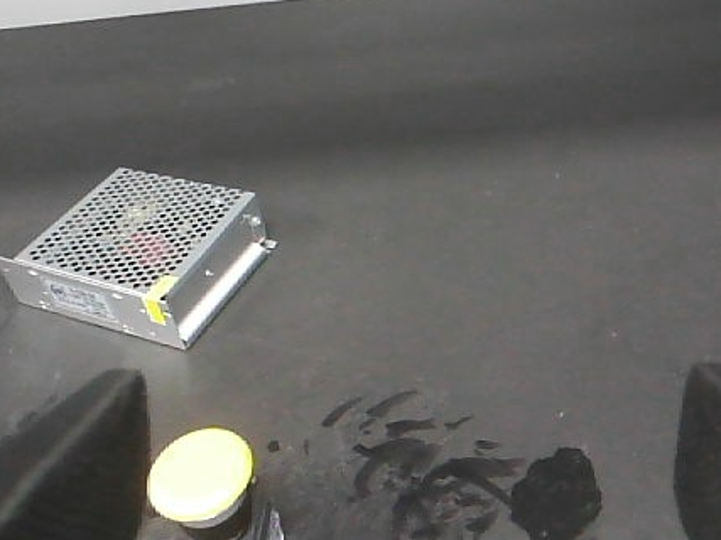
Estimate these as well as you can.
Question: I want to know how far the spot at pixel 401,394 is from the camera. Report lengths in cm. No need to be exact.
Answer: 43 cm

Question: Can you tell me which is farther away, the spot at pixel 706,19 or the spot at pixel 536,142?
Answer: the spot at pixel 706,19

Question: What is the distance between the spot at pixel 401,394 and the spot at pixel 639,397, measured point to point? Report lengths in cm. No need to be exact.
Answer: 12 cm

